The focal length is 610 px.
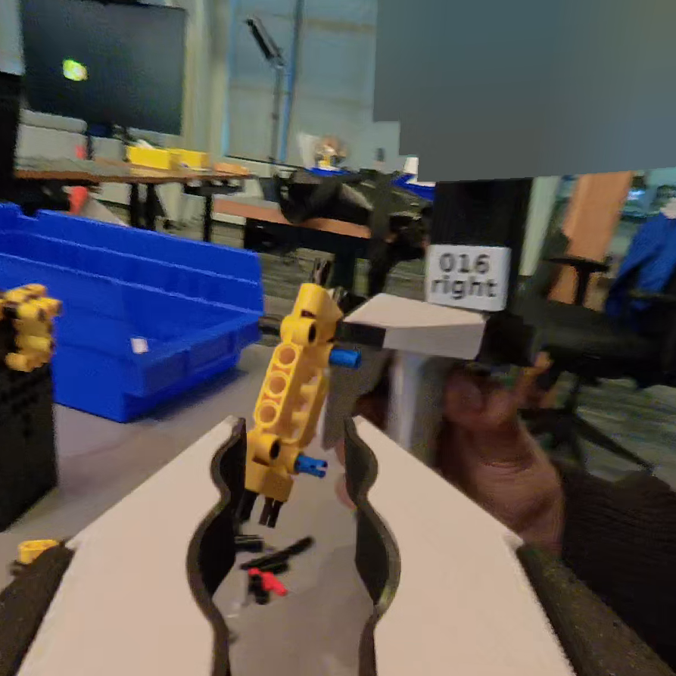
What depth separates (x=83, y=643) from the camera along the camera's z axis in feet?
0.225

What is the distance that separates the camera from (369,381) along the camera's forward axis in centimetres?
25.9

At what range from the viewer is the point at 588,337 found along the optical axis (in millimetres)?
1977

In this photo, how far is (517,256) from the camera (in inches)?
12.32

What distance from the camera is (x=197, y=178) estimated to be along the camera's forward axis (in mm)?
4205

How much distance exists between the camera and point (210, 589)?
0.094 metres

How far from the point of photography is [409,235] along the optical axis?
1641 millimetres

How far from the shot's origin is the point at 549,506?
0.971 feet
